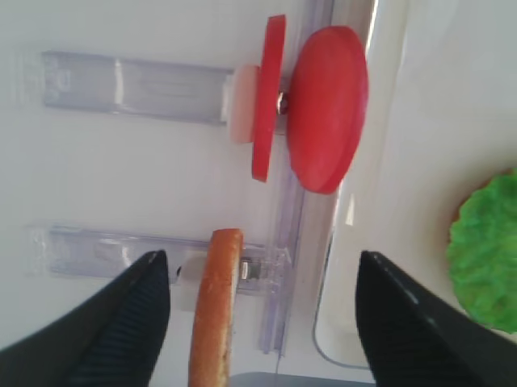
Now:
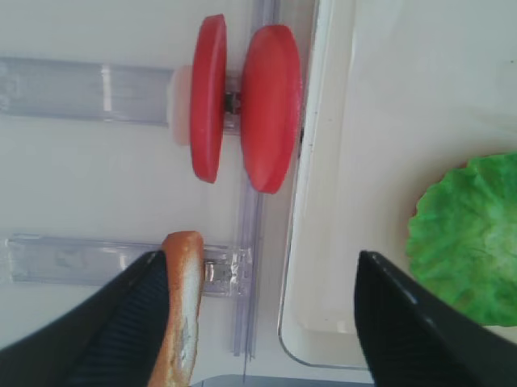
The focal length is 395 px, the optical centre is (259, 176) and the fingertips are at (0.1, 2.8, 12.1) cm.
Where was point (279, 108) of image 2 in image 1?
[345, 108]
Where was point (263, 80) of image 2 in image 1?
[325, 80]
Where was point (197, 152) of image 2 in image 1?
[260, 151]
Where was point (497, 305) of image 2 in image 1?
out of view
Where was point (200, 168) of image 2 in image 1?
[260, 166]
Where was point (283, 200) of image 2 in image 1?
[323, 202]
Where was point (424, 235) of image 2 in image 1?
[465, 240]
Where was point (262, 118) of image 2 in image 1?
[322, 118]
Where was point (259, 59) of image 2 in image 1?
[318, 59]
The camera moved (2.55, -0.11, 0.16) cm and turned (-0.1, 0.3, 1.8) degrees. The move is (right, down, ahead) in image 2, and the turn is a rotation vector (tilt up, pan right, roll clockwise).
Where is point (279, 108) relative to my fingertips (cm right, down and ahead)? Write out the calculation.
In image 1: (345, 108)
Lens distortion: small
Corrected for the turn = (345, 108) rotated by (0.1, -0.3, -1.8) degrees = (341, 105)
Parallax in x = 341 - 279 = 62 px
Pixels from centre = 341 - 259 = 82 px
Depth = (focal length * move right - pixels from centre * move ahead) / parallax = (395 * 2.55 - 82 * 0.16) / 62 = (1007.25 - 13.12) / 62 = 994.13 / 62 = 16.0 cm
Right of the camera = (x - centre x) * depth / focal length = (279 - 259) * 16.0 / 395 = 0.8 cm
Down from the camera = (y - centre y) * depth / focal length = (108 - 176) * 16.0 / 395 = -2.8 cm
Offset = (right, down, depth) - fingertips = (0.8, -2.8, 16.0) - (0.1, 2.8, 12.1) = (0.7, -5.6, 3.9) cm
If I closed now, would that point be between the fingertips? no
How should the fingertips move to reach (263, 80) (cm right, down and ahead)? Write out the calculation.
In image 1: (325, 80)
Lens distortion: small
Corrected for the turn = (325, 80) rotated by (0.1, -0.3, -1.8) degrees = (320, 77)
Parallax in x = 320 - 263 = 57 px
Pixels from centre = 320 - 259 = 61 px
Depth = (focal length * move right - pixels from centre * move ahead) / parallax = (395 * 2.55 - 61 * 0.16) / 57 = (1007.25 - 9.76) / 57 = 997.49 / 57 = 17.5 cm
Right of the camera = (x - centre x) * depth / focal length = (263 - 259) * 17.5 / 395 = 0.2 cm
Down from the camera = (y - centre y) * depth / focal length = (80 - 176) * 17.5 / 395 = -4.3 cm
Offset = (right, down, depth) - fingertips = (0.2, -4.3, 17.5) - (0.1, 2.8, 12.1) = (0.1, -7.1, 5.4) cm
If I closed now, would that point be between the fingertips? no
